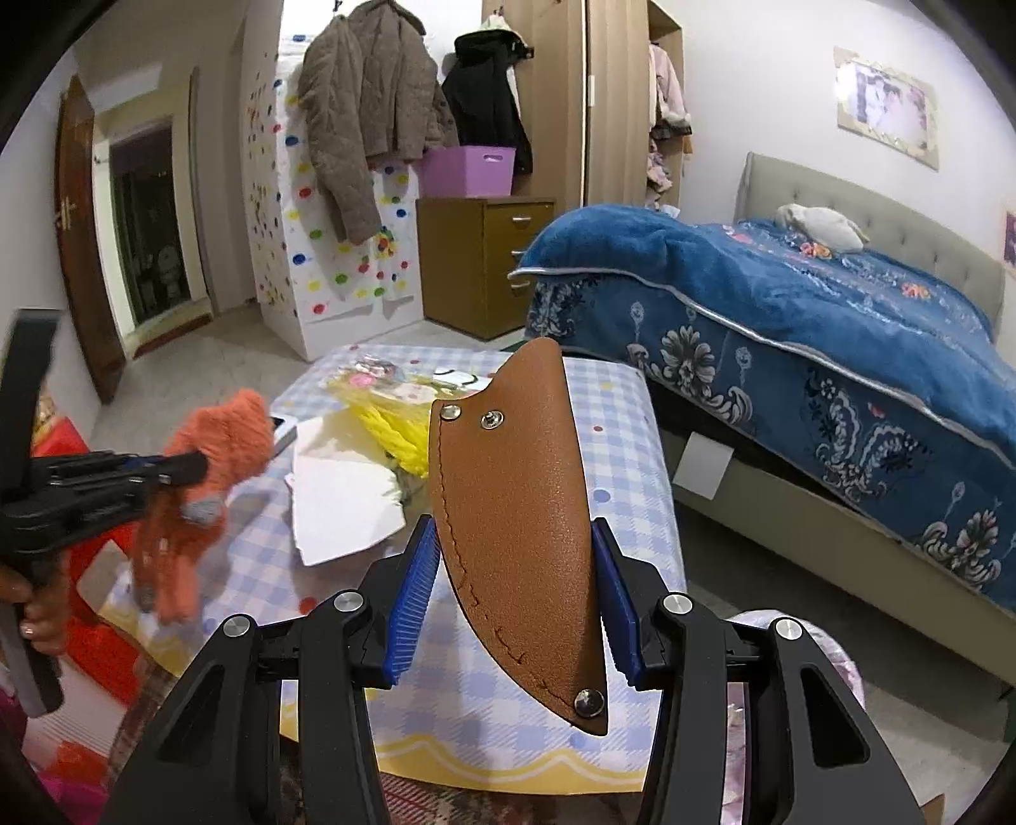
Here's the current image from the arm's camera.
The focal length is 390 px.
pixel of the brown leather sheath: column 515, row 508
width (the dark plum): No dark plum visible
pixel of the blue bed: column 826, row 317
